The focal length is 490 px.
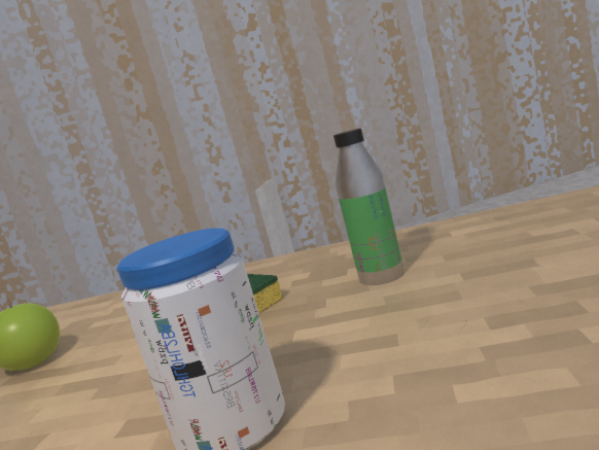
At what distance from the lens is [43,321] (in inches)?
21.04

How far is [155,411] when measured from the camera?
38.2 centimetres

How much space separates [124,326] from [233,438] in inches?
13.83

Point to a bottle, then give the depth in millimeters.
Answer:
(366,212), 499 millimeters

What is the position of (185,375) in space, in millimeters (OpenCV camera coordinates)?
(-67, 88, 285)

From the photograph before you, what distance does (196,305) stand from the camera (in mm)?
278

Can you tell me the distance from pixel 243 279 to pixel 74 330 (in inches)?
17.21

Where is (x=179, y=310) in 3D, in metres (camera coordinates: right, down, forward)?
(-0.068, 0.049, 0.276)

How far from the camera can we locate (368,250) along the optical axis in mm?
509

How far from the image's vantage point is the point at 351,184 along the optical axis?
495 millimetres

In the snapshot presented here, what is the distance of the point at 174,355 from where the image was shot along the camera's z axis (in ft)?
0.93

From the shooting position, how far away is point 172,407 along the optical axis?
0.971 ft

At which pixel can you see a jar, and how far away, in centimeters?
(203, 343), 28.2 centimeters

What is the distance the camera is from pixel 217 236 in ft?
0.99

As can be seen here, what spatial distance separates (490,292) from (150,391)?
12.12 inches

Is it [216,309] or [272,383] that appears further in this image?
[272,383]

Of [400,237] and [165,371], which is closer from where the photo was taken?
[165,371]

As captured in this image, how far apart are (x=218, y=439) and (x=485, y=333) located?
20.9 cm
